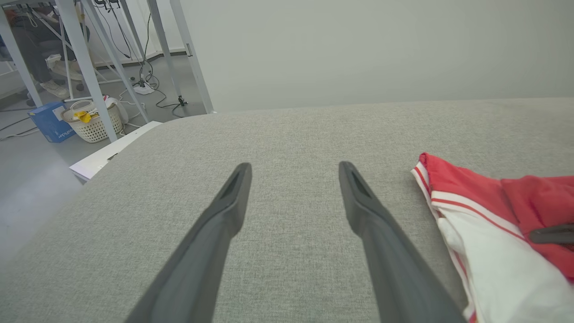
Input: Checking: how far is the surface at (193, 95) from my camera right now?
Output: 148.4cm.
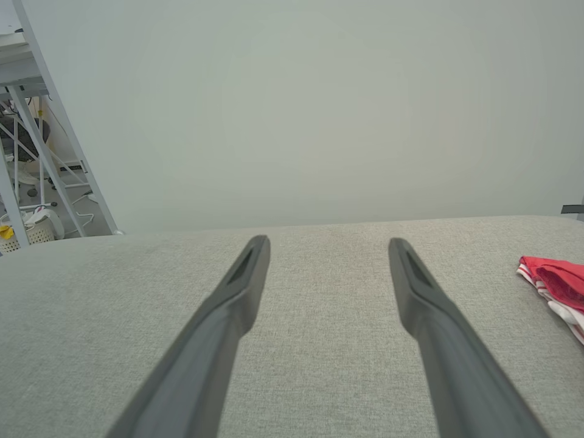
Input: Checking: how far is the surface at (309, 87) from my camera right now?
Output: 52.5cm.
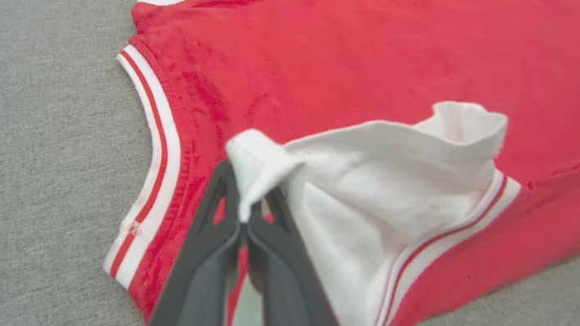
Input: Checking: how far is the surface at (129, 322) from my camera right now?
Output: 15.5cm.
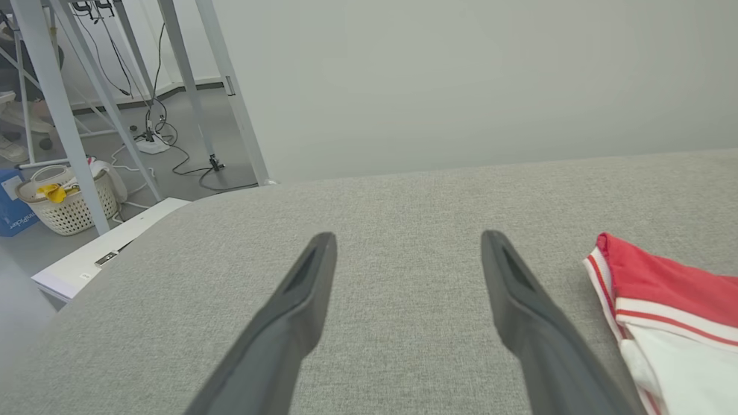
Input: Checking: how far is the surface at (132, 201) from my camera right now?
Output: 129.0cm.
